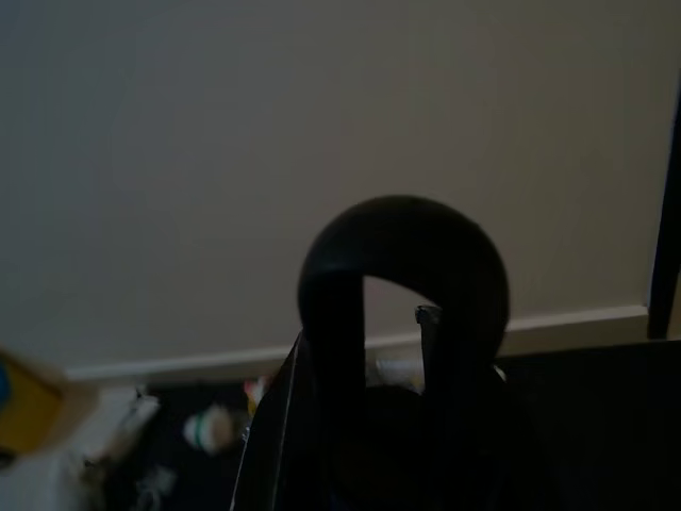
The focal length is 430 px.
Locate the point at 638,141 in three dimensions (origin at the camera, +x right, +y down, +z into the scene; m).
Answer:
(0.307, -0.110, 0.435)

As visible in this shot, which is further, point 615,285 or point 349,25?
point 615,285

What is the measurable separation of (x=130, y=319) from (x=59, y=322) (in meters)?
0.17

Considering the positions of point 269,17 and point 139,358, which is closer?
point 269,17

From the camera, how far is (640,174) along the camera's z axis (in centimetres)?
45.9

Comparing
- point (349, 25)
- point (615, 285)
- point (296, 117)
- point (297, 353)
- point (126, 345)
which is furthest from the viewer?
point (126, 345)

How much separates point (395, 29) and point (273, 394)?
1.289 feet

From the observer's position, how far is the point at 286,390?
0.07 metres

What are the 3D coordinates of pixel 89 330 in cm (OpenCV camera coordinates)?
(-49.8, 16.2, 87.6)

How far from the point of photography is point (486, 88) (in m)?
0.42

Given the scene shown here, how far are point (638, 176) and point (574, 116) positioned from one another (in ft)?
0.36

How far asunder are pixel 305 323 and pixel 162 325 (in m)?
0.82

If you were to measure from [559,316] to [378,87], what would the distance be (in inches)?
16.96

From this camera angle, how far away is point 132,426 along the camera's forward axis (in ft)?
2.93

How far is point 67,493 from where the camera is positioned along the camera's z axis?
775 millimetres

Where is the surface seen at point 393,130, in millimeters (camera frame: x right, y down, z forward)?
(60, -127, 461)

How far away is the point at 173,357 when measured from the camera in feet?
2.96

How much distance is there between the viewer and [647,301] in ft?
1.92

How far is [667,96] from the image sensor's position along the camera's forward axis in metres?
0.40

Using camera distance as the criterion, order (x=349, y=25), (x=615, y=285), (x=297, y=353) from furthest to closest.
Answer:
(x=615, y=285) → (x=349, y=25) → (x=297, y=353)

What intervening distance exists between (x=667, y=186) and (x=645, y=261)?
0.381 ft

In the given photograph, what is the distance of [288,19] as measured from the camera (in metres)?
0.40

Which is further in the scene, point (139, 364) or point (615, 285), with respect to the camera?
point (139, 364)
